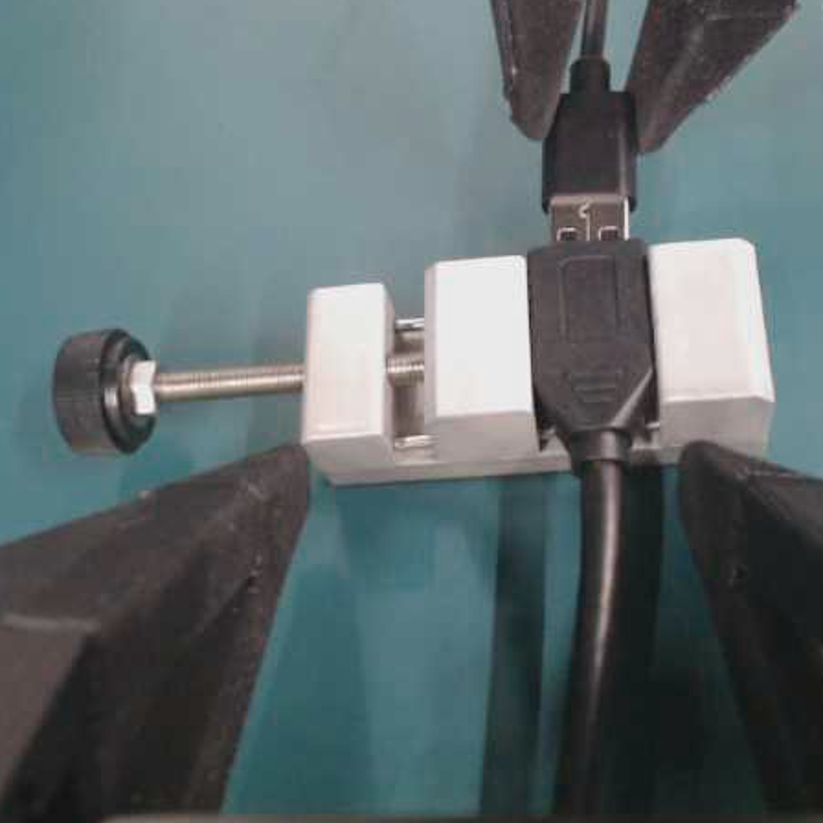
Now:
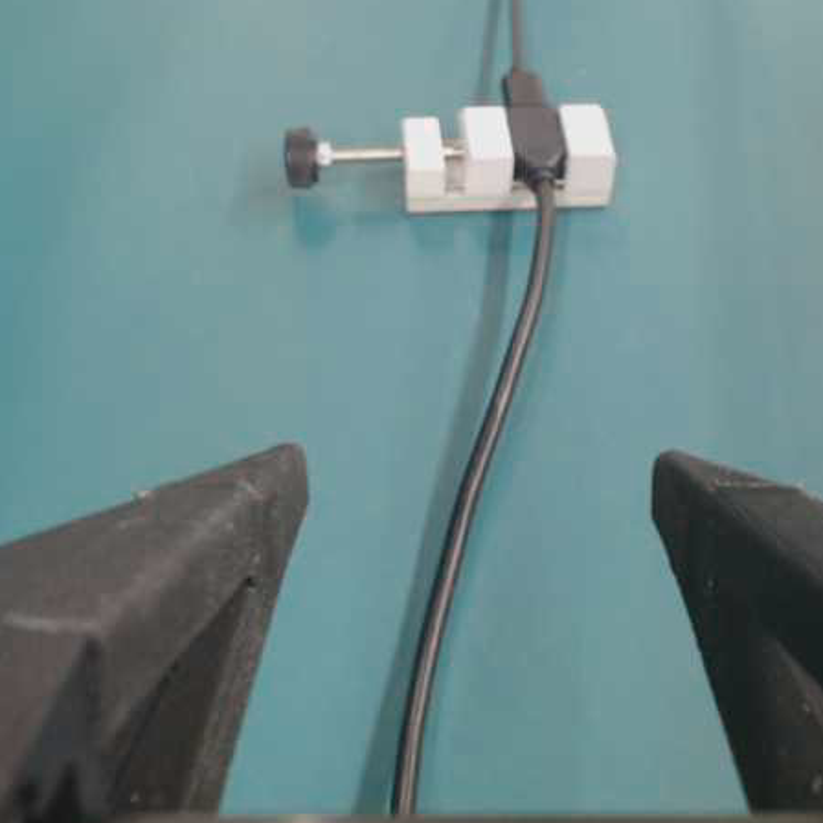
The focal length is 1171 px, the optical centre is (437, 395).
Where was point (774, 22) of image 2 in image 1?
out of view
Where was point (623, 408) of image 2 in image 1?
out of view
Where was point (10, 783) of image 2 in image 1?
on the gripper
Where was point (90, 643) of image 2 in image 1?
on the gripper
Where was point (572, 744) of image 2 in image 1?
out of view
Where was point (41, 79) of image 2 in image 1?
out of view
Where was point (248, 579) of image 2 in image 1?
on the gripper
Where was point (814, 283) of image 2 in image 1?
out of view
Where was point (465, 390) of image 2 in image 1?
out of view
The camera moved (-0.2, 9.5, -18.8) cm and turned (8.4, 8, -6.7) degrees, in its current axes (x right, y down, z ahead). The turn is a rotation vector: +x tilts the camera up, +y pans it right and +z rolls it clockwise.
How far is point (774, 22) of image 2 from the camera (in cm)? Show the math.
Match in image 1: out of view, so can't triangulate
Depth ≈ 41.3 cm
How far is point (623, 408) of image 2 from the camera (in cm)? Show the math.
Match in image 1: out of view, so can't triangulate
Depth ≈ 31.7 cm
